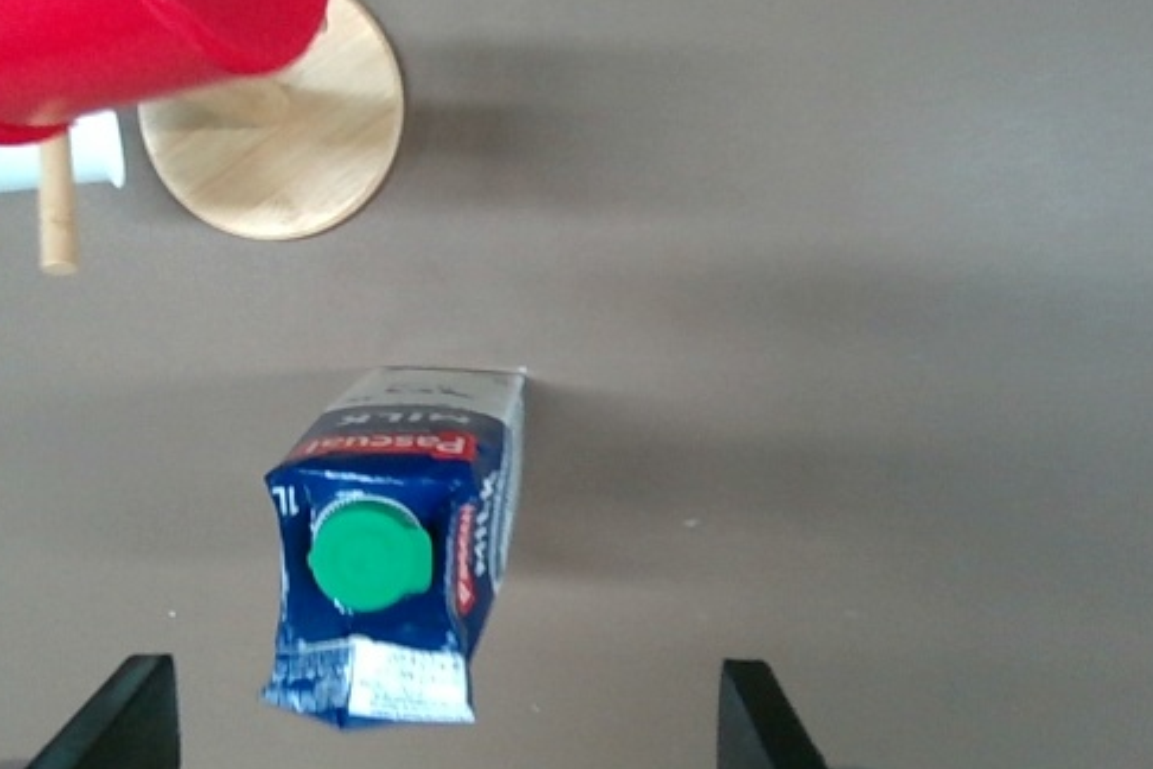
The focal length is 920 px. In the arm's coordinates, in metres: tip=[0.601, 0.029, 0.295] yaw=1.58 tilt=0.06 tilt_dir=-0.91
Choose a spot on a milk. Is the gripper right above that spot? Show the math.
Milk: pixel (392, 556)
Spot straight below the gripper: (493, 504)
Gap right in the image ~ -0.027 m
Gap up in the image ~ -0.005 m
Image right, in the arm's axes = (cos(yaw), sin(yaw)) = (cos(1.58), sin(1.58)) = (-0.009, 1.000)
Image up, in the arm's axes = (-sin(yaw), cos(yaw)) = (-1.000, -0.009)
Move = gap right * image right + gap up * image up = -0.027 * (-0.009, 1.000) + (-0.005) * (-1.000, -0.009) = (0.005, -0.027) m
Target = tip + move = (0.601, 0.029) + (0.005, -0.027) = (0.606, 0.002) m
Length of the move = sqrt(0.005**2 + (-0.027)**2) = 0.027 m
Lined up (within 0.02 m)? 0.027 >= 0.02, so no
